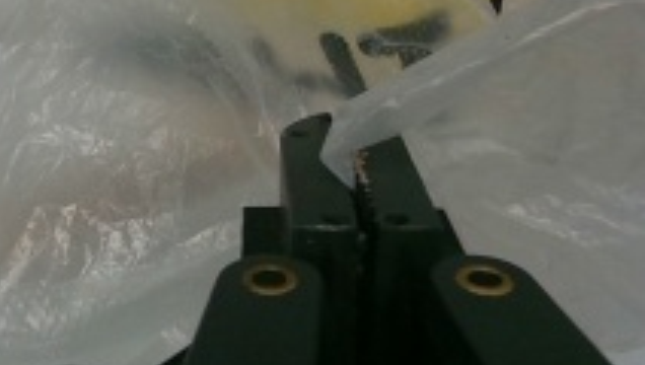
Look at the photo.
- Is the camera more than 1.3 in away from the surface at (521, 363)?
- yes
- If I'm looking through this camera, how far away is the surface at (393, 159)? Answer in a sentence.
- The camera is separated from the surface at (393, 159) by 3.6 in.
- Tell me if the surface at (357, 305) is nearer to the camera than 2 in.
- no
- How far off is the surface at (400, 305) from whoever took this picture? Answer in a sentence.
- Seen from the camera, the surface at (400, 305) lies at a depth of 3.0 in.
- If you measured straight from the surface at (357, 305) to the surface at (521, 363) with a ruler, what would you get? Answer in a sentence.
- A straight line from the surface at (357, 305) to the surface at (521, 363) would be 1.0 in long.
